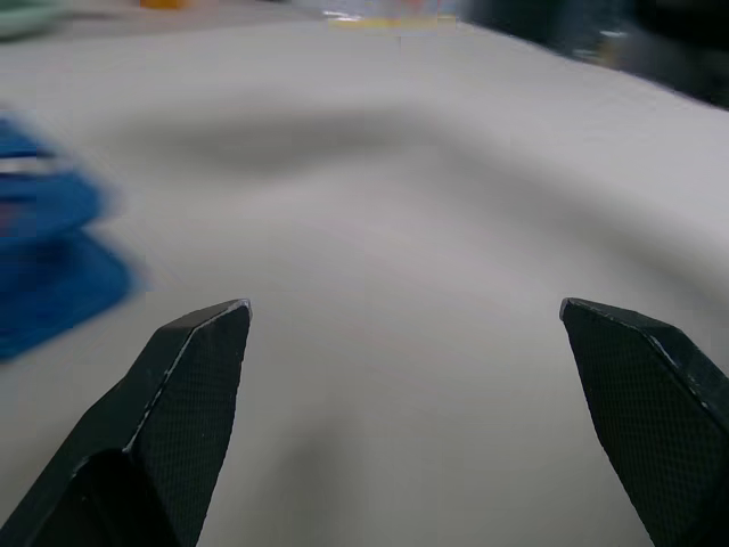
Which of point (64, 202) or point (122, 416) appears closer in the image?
point (122, 416)

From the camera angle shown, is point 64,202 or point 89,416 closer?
point 89,416

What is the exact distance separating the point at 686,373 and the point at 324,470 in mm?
94

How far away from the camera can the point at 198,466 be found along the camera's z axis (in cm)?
7.1

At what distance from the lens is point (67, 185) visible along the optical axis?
17.2 cm

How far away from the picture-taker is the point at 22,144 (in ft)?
0.631

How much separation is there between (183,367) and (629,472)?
7.5 cm

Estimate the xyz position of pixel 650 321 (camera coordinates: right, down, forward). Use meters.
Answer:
(0.049, 0.008, 0.077)

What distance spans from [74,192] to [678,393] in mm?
193

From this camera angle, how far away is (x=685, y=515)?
2.49 inches

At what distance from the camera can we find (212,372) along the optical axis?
0.258 feet

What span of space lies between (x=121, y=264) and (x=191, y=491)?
157 mm

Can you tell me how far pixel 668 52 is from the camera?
2.797 ft

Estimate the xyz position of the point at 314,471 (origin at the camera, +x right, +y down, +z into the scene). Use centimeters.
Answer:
(-1.4, 5.4, 12.5)

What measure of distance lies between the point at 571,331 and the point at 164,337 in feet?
0.267

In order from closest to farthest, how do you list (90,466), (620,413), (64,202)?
(90,466) → (620,413) → (64,202)

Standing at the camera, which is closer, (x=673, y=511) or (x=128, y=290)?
(x=673, y=511)

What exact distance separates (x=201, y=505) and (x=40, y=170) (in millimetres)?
169

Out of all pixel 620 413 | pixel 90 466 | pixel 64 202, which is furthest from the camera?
pixel 64 202

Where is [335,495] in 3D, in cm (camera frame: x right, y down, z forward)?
(-0.8, 5.9, 12.0)

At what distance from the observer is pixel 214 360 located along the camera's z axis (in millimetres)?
80

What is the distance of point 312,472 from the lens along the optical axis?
0.125m

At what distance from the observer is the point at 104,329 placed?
0.573 feet
